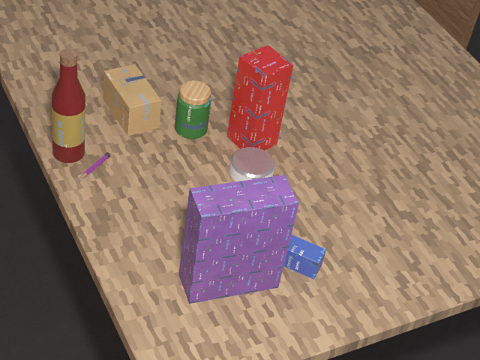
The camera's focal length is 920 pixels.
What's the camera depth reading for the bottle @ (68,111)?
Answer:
about 163 cm
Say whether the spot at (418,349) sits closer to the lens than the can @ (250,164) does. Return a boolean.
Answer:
false
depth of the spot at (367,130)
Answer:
about 190 cm
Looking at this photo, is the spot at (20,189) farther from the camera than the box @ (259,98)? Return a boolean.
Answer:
true
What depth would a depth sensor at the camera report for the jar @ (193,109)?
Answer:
about 175 cm
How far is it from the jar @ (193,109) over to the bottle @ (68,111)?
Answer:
about 25 cm
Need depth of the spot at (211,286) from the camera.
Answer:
about 150 cm
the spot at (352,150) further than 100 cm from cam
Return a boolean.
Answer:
true
